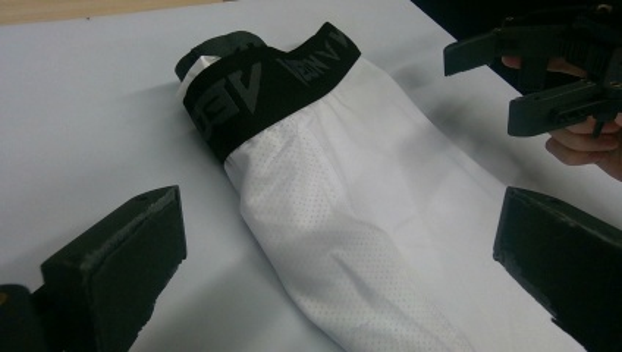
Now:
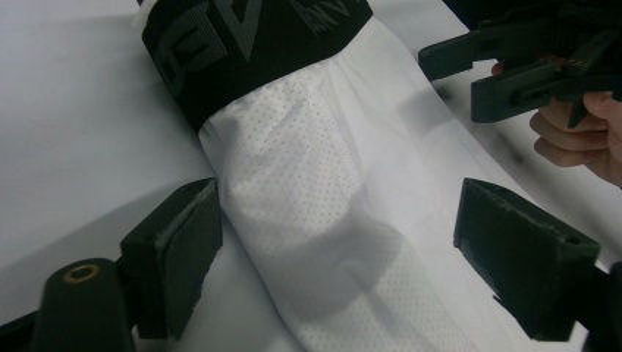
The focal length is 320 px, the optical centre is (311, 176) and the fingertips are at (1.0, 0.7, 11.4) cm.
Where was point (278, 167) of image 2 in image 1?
[278, 185]
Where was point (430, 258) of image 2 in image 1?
[409, 250]
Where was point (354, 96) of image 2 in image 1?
[341, 126]
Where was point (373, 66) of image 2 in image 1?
[362, 98]
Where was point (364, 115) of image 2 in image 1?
[351, 140]
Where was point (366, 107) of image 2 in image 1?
[353, 134]
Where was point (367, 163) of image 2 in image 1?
[352, 178]
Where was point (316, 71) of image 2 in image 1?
[306, 112]
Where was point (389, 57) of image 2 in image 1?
[377, 88]
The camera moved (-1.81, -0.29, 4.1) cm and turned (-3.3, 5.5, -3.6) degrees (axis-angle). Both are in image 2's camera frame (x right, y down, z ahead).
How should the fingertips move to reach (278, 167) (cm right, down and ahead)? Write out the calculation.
Match in image 1: (278, 185)
Lens distortion: small
With the camera's turn undone = (278, 185) rotated by (3.3, -5.5, 3.6) degrees = (247, 163)
Shift in x = 247 - 278 = -31 px
Pixels from centre = 247 - 311 = -64 px
Depth = (focal length · move right - pixels from centre · move ahead) / shift = (320 · (-1.81) - (-64) · 4.1) / (-31) = (-579.2 - (-262.4)) / (-31) = -316.8 / (-31) = 10.2 cm
Right of the camera = (x - centre x) · depth / focal length = (278 - 311) · 10.2 / 320 = -1.1 cm
Down from the camera = (y - centre y) · depth / focal length = (167 - 176) · 10.2 / 320 = -0.3 cm
From the fingertips = (right, down, depth) - fingertips = (-1.1, -0.3, 10.2) - (1.0, 0.7, 11.4) = (-2.1, -1.0, -1.2) cm
Between the fingers? maybe
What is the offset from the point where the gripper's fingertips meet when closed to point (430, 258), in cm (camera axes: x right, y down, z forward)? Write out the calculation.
Match in image 1: (409, 250)
Lens distortion: small
With the camera's turn undone = (409, 250) rotated by (3.3, -5.5, 3.6) degrees = (371, 234)
Shift in x = 371 - 430 = -59 px
Pixels from centre = 371 - 311 = 60 px
Depth = (focal length · move right - pixels from centre · move ahead) / shift = (320 · (-1.81) - 60 · 4.1) / (-59) = (-579.2 - 246) / (-59) = -825.2 / (-59) = 14.0 cm
Right of the camera = (x - centre x) · depth / focal length = (430 - 311) · 14.0 / 320 = 5.2 cm
Down from the camera = (y - centre y) · depth / focal length = (258 - 176) · 14.0 / 320 = 3.6 cm
From the fingertips = (right, down, depth) - fingertips = (5.2, 3.6, 14.0) - (1.0, 0.7, 11.4) = (4.2, 2.9, 2.6) cm
Between the fingers? no
